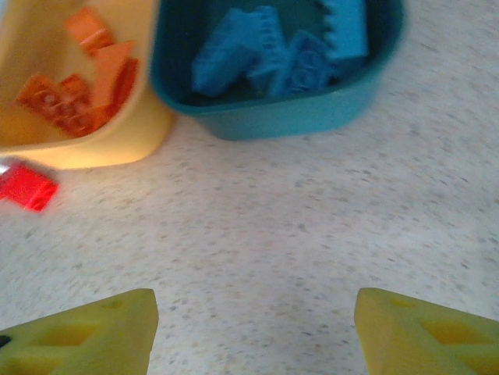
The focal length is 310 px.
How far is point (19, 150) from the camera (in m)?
0.219
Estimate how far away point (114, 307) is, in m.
0.078
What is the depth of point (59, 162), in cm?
25.5
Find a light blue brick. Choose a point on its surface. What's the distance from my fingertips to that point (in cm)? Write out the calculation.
Where the fingertips would meet: at (255, 304), depth ~ 9.3 cm
Light blue brick: at (229, 51), depth ~ 22.2 cm
Ahead = object depth - fingertip depth = 22.2 - 9.3 = 12.9 cm
Right of the fingertips ~ -1.7 cm
Down from the fingertips ~ -13.6 cm
Straight-line distance = sqrt(ahead**2 + right**2 + down**2) = sqrt(12.9**2 + (-1.7)**2 + (-13.6)**2) = 18.8 cm
